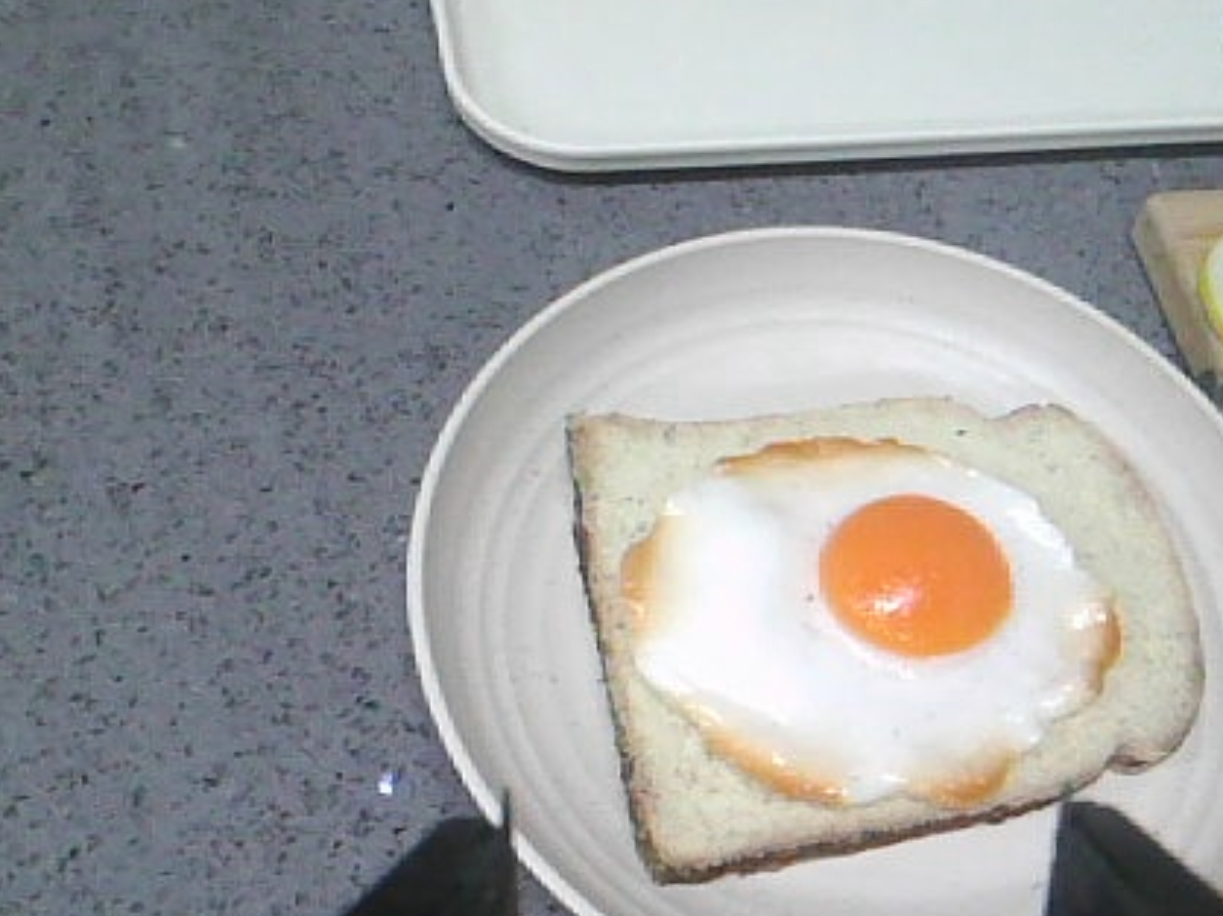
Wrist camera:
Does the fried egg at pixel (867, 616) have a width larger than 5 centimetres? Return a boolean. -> true
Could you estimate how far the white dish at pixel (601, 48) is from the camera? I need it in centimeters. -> approx. 41.1 centimetres
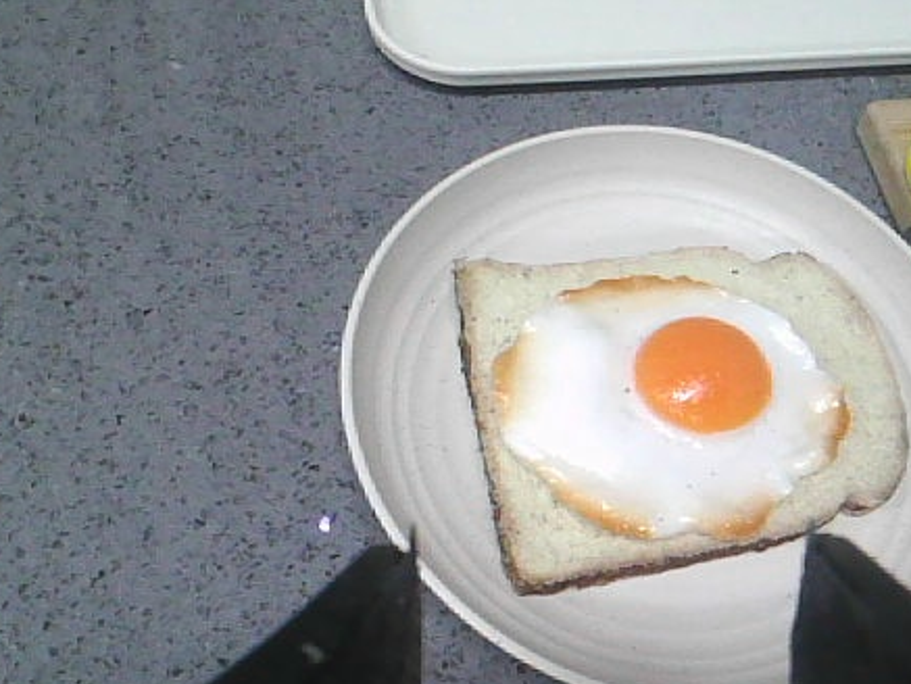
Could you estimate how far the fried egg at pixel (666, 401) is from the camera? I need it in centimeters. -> approx. 29.8 centimetres
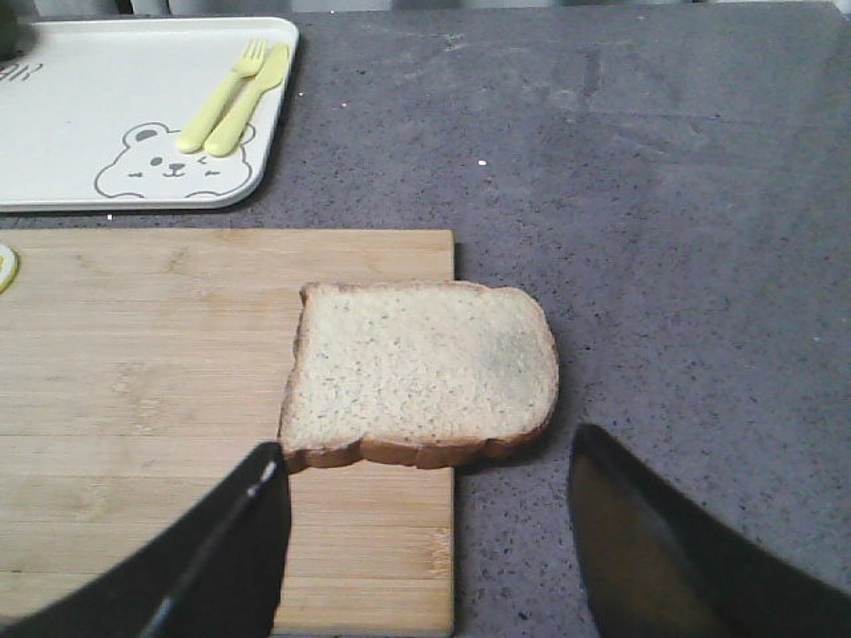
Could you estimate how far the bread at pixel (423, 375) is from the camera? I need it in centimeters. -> approx. 33.2 centimetres
